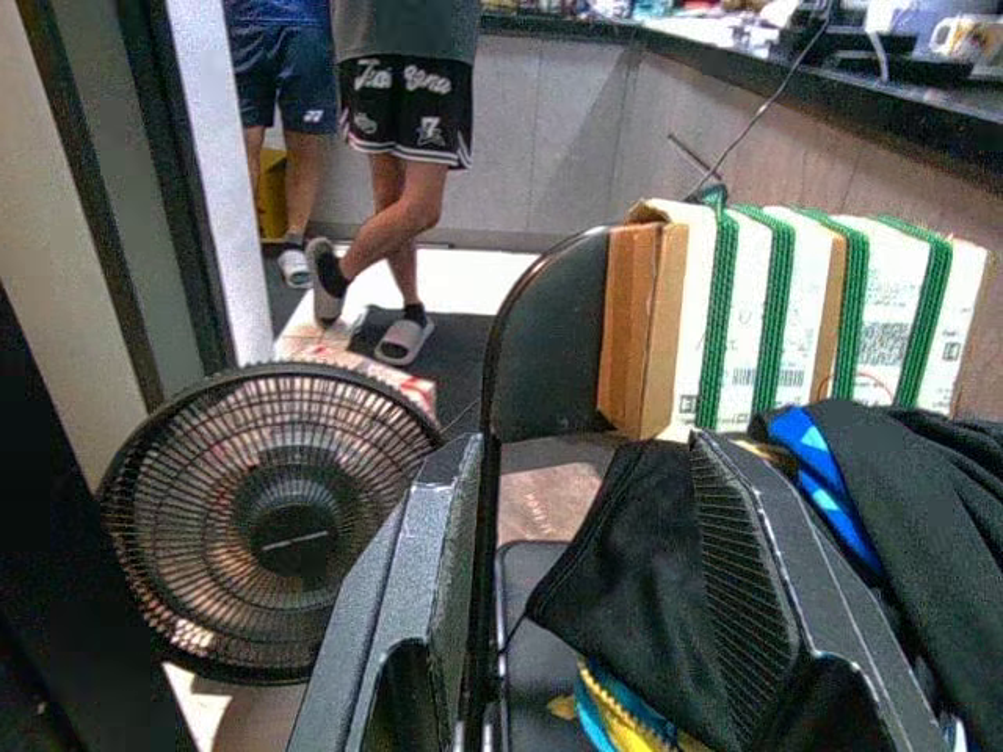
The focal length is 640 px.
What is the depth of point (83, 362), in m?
0.865
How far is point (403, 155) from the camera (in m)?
1.304
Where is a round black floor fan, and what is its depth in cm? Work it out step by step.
Location: (259, 517)
Edge pixels: (166, 644), (322, 367)
Apparent span = √((322 - 166)² + (644 - 367)²) = 318 px
Physical span ≈ 31.0 cm
Distance from the camera = focal length · physical span / apparent span = 640 · 31.0 / 318 = 62.4 cm
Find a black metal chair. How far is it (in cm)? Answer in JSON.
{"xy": [539, 337], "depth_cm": 50.3}
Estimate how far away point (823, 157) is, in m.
0.894
